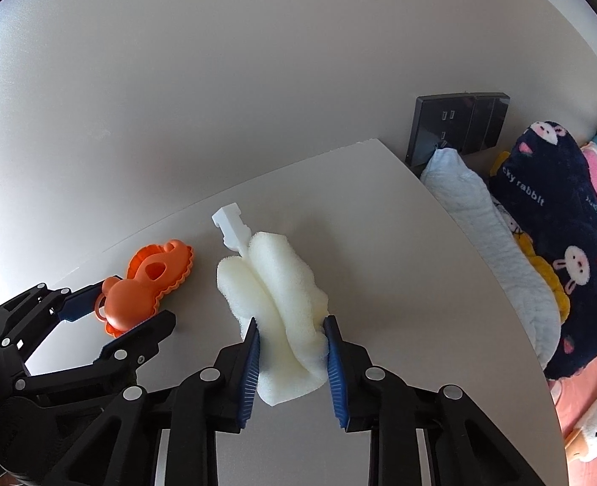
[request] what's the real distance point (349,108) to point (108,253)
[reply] approximately 9 inches
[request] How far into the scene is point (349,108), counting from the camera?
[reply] approximately 7 inches
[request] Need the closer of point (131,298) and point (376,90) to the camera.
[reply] point (131,298)
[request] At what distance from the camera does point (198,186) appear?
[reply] approximately 8 inches
